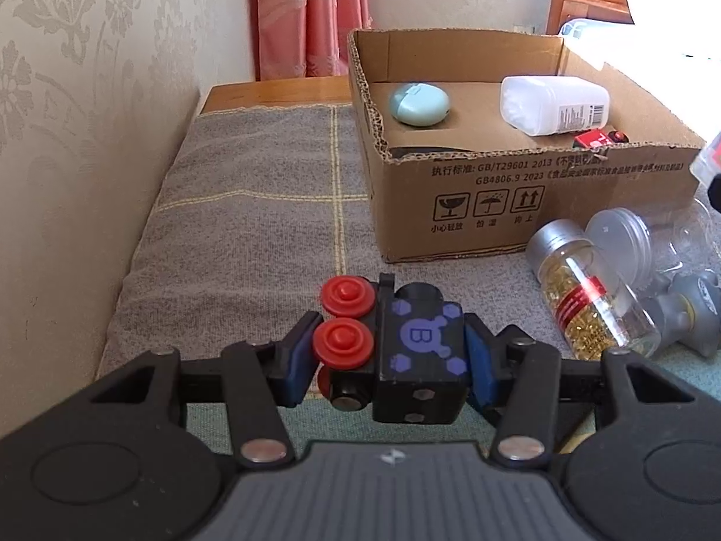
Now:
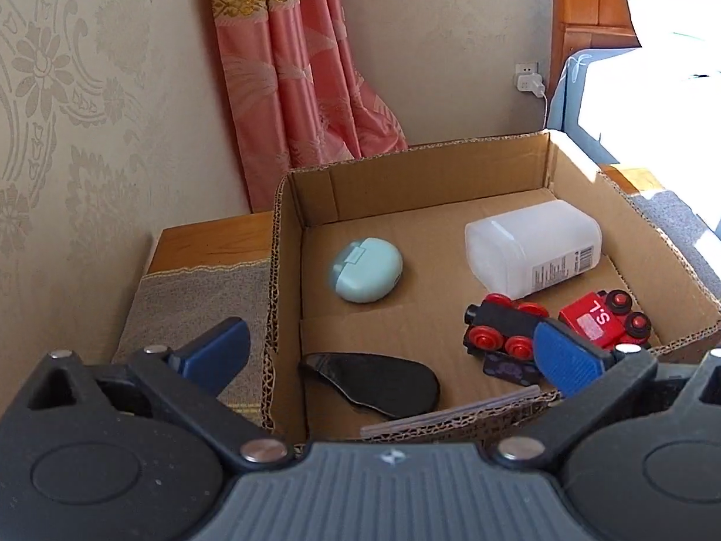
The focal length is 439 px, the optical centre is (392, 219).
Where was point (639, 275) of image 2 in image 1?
[638, 134]
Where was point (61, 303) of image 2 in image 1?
[139, 101]
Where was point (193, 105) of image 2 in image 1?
[234, 1]
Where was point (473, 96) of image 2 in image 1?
hidden
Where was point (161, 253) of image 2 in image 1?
[212, 101]
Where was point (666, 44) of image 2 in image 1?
[657, 22]
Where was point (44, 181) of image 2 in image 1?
out of view
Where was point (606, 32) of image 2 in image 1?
[602, 6]
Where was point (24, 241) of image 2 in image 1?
[125, 30]
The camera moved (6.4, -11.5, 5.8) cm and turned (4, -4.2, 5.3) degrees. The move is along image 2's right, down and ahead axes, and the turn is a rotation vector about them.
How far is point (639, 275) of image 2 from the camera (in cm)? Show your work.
Same point in image 1: (638, 134)
Lens distortion: too large to triangulate
Depth ≈ 27.8 cm
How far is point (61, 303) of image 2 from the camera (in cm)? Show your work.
Same point in image 1: (139, 101)
Lens distortion: too large to triangulate
Depth ≈ 25.1 cm
